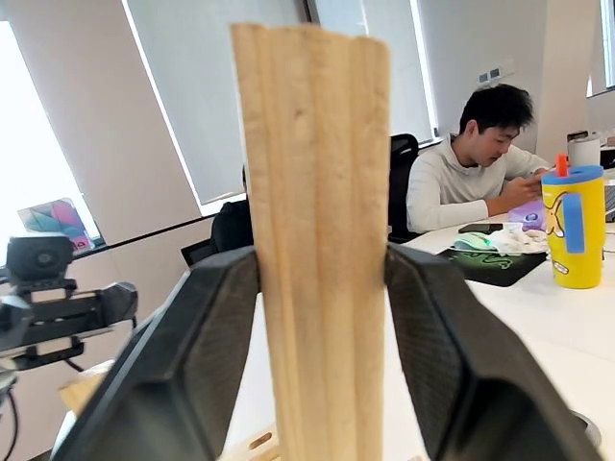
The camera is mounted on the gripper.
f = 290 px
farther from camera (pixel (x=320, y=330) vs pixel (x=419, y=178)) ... pixel (x=419, y=178)
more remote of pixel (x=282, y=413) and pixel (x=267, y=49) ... pixel (x=282, y=413)
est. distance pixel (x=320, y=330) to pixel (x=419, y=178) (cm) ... 116.7
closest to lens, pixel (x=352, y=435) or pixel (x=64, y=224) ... pixel (x=352, y=435)
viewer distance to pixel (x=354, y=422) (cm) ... 10.7
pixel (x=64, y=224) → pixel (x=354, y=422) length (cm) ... 191.1
